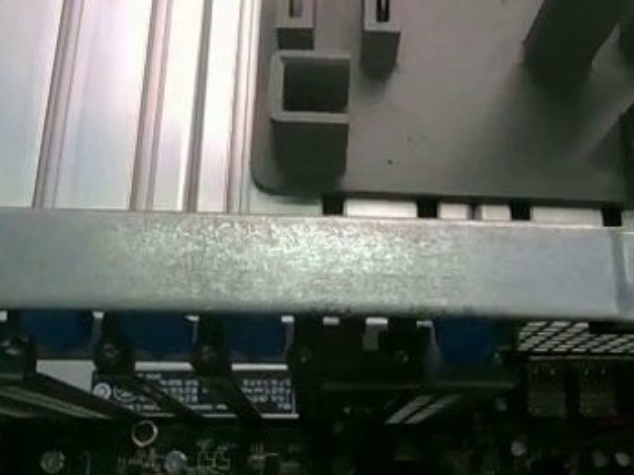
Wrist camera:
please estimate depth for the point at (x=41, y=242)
About 0.115m
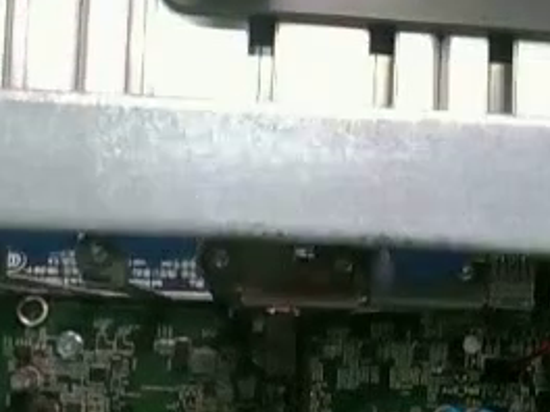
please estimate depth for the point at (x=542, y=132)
About 0.100m
